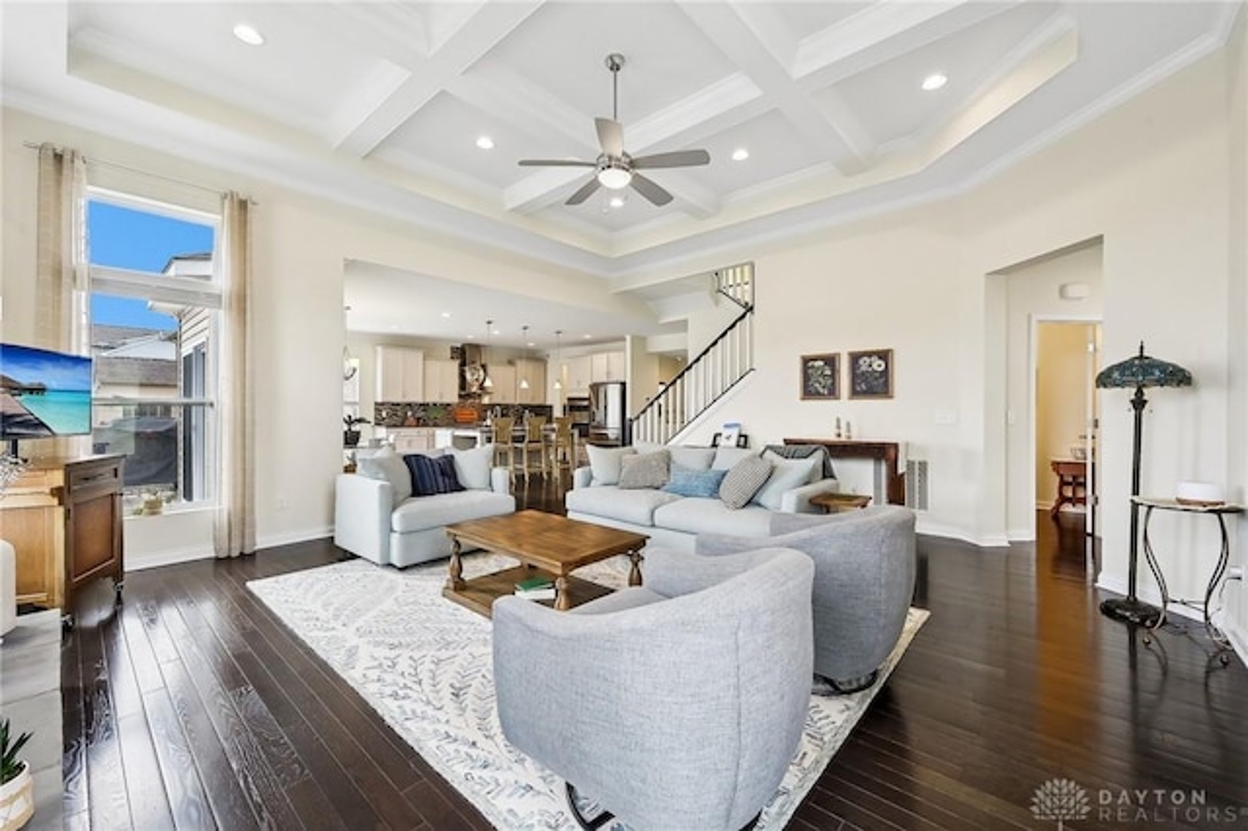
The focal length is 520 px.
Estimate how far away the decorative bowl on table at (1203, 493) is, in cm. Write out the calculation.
Edges: (1175, 492), (1223, 496)
Actual size ≈ 25.8 cm
Size in pixels = √((1223 − 1175)² + (496 − 492)²) = 48 px
Distance from the camera = focal length × actual size / size in pixels = 520 × 25.8 / 48 = 279.5 cm
